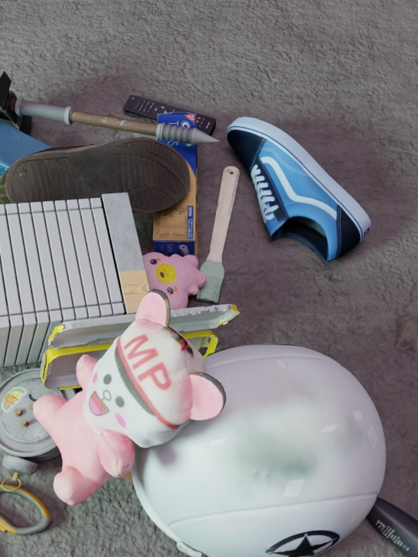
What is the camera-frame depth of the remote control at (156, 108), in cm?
103.1
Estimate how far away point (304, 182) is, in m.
0.890
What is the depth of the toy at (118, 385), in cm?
69.3
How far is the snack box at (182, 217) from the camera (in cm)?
95.0
